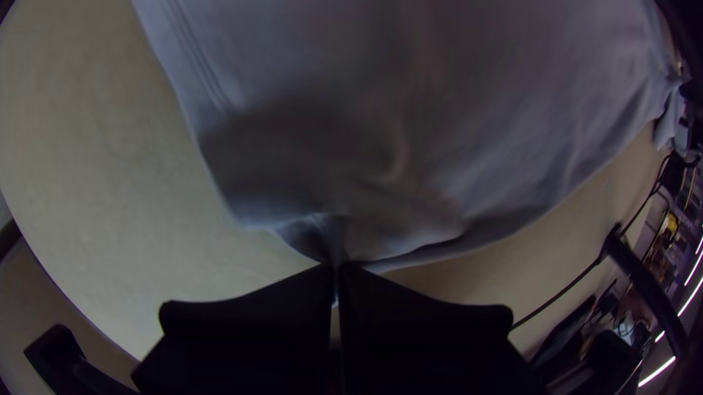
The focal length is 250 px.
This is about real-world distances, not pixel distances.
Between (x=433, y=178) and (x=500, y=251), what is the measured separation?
0.08m

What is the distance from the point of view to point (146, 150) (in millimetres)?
90

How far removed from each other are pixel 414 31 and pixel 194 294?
0.17 metres

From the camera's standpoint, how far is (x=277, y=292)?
0.06 metres

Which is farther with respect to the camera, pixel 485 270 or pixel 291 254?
pixel 485 270

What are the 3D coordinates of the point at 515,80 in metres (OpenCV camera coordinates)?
(0.079, -0.053, 0.081)

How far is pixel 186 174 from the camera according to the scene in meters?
0.10

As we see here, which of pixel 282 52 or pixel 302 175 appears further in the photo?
pixel 302 175

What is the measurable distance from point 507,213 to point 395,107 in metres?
0.09

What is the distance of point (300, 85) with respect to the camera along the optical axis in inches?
3.14

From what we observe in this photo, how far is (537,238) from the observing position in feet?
0.43

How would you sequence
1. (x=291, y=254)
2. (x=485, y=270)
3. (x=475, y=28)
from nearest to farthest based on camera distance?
(x=475, y=28), (x=291, y=254), (x=485, y=270)

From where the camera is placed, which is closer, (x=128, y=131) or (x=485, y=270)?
(x=128, y=131)

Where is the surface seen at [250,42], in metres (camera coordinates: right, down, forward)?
(-0.029, -0.054, 0.070)

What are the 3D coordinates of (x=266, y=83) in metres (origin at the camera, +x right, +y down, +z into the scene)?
(-0.024, -0.040, 0.078)

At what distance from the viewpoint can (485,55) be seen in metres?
0.08

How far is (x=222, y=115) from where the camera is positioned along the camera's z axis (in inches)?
3.22

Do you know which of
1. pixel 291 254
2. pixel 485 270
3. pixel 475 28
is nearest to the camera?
pixel 475 28

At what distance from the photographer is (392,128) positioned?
0.295 feet

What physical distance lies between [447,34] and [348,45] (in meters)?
0.04

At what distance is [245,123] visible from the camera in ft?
0.28

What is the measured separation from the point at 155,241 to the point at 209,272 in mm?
35
